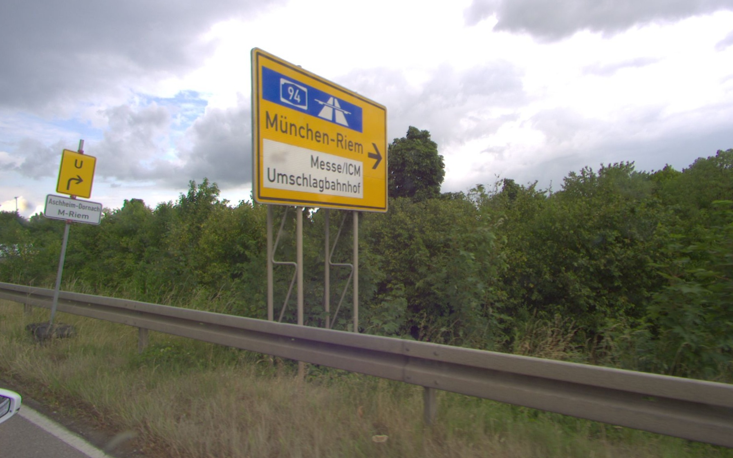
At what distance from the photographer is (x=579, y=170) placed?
138 ft

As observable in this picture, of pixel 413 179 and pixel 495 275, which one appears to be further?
pixel 413 179

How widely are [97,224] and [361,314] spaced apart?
9027mm

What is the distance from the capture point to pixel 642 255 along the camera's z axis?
405 inches

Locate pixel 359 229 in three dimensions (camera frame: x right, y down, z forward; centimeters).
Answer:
(-25, 0, 1585)

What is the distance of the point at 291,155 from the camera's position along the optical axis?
4388mm

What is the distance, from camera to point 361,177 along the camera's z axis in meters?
5.43

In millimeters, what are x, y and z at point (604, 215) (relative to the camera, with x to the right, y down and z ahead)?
(6591, -365, 10995)

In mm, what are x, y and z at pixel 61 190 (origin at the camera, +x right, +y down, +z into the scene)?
(-4355, -534, 5871)

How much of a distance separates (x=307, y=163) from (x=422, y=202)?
14582mm

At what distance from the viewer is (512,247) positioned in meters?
13.0

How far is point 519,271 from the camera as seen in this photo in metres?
12.1

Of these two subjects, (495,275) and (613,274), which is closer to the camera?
(495,275)

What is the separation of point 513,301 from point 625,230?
12.9 feet

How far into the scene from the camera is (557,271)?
39.0ft

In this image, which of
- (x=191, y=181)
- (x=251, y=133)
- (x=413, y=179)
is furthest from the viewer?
(x=191, y=181)

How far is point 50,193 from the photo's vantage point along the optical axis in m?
5.78

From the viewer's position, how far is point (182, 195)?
23.4m

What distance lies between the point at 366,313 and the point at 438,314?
2.52 m

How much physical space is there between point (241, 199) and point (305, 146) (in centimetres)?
1747

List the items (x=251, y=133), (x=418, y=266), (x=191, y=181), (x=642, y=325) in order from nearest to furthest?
(x=251, y=133) → (x=642, y=325) → (x=418, y=266) → (x=191, y=181)

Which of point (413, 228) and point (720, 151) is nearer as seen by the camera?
point (413, 228)

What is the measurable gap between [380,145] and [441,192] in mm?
14806
